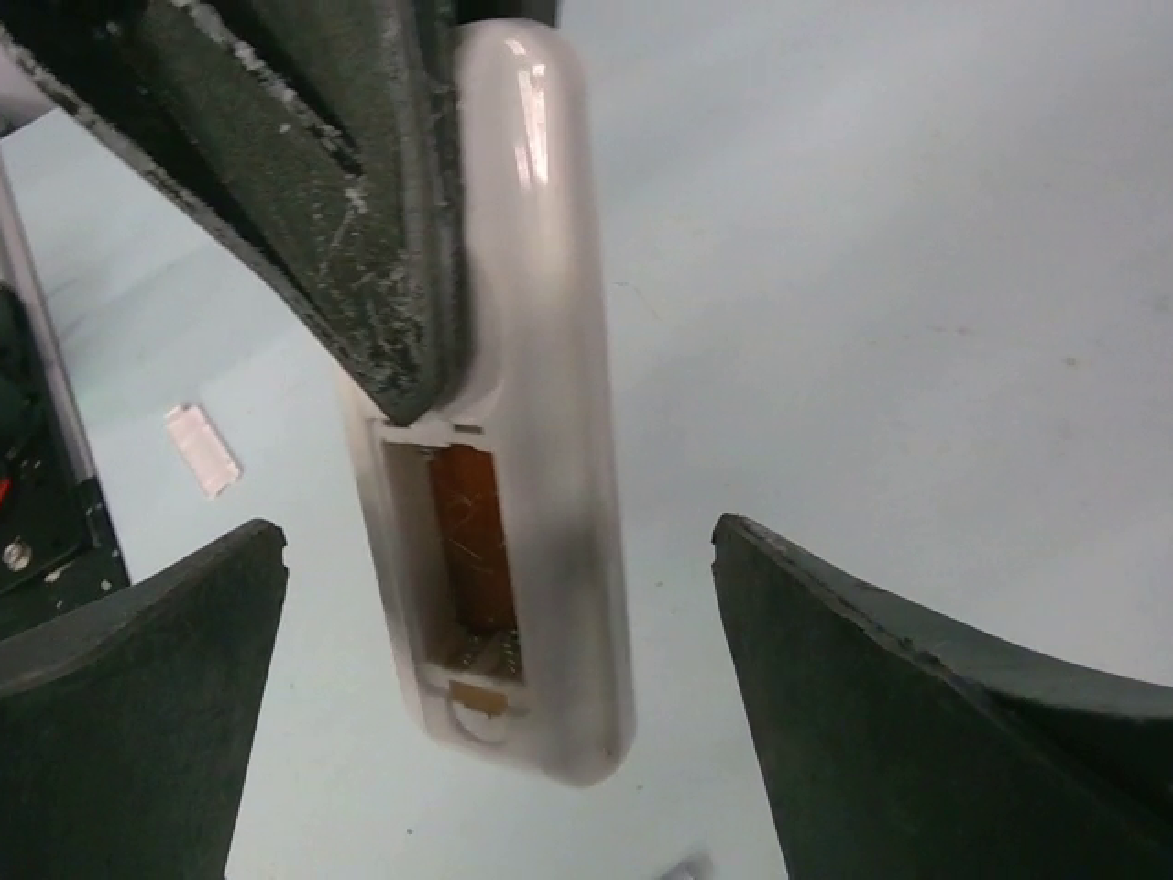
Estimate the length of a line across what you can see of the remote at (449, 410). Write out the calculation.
Actual size ≈ 4.3 cm
Edges: (346, 418), (611, 398)
Apparent size = √((611 - 346)² + (418 - 398)²) = 266 px
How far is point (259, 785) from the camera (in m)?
0.36
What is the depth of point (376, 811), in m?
0.35
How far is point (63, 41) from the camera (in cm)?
10.2
